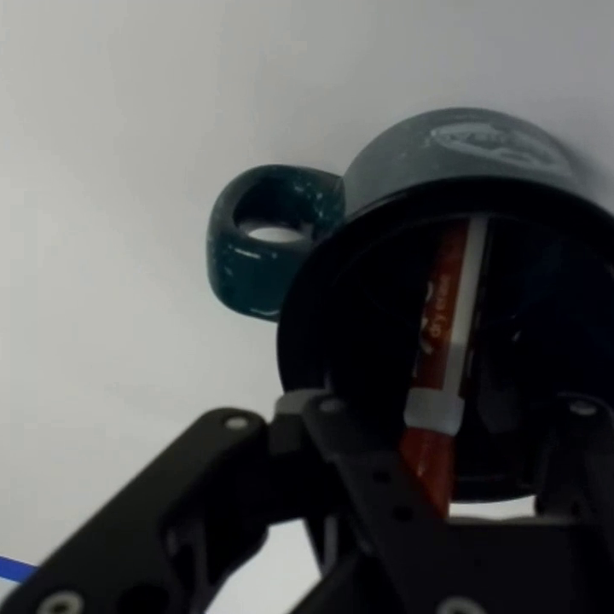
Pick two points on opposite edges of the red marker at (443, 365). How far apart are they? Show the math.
Physical span ≈ 1.5 cm
Edge pixels: (416, 361), (463, 368)
Apparent span = √((463 - 416)² + (368 - 361)²) = 48 px
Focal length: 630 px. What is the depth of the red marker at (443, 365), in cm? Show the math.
Distance = focal length × physical span / apparent span = 630 × 1.5 / 48 = 19.7 cm
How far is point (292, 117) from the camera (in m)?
0.229
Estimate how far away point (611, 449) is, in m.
0.110
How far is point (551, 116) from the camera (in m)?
0.215
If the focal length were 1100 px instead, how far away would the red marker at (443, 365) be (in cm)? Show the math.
Distance = focal length × physical span / apparent span = 1100 × 1.5 / 48 = 34.4 cm
